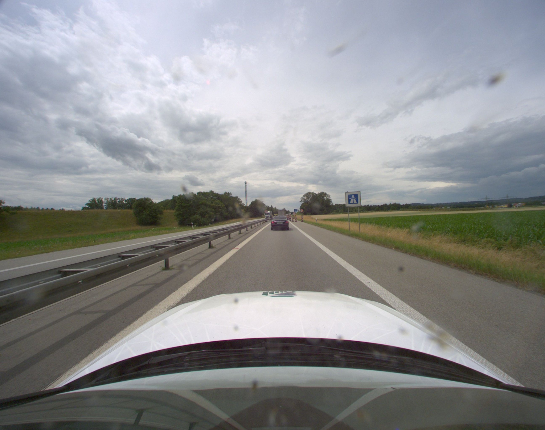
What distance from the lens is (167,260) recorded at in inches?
244

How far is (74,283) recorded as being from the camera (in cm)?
306

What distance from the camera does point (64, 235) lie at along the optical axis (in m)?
66.8

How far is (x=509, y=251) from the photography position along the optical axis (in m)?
11.3

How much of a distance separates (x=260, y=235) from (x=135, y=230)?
84524 millimetres

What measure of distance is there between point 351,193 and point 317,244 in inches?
352

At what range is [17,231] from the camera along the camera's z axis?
63.2 metres

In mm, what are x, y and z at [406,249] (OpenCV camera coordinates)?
(5063, 1356, 7933)

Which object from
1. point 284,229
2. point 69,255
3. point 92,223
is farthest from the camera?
point 92,223

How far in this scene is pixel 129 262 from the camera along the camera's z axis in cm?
410

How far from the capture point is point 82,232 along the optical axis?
70811mm

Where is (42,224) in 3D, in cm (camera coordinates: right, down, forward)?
(-7946, 345, 6946)

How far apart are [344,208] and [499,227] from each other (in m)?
15.3

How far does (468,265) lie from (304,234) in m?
10.1

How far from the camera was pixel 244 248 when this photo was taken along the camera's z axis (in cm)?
914

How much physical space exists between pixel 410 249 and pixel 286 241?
575cm

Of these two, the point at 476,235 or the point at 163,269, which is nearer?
the point at 163,269

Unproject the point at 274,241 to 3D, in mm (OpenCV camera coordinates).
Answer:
(-88, 1546, 11285)

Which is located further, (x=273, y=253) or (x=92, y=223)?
(x=92, y=223)

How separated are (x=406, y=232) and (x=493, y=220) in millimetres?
15767

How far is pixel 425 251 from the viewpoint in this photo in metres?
7.18

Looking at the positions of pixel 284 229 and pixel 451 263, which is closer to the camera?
pixel 451 263

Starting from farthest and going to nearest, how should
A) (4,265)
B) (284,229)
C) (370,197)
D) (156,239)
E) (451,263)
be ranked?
1. (284,229)
2. (370,197)
3. (156,239)
4. (4,265)
5. (451,263)
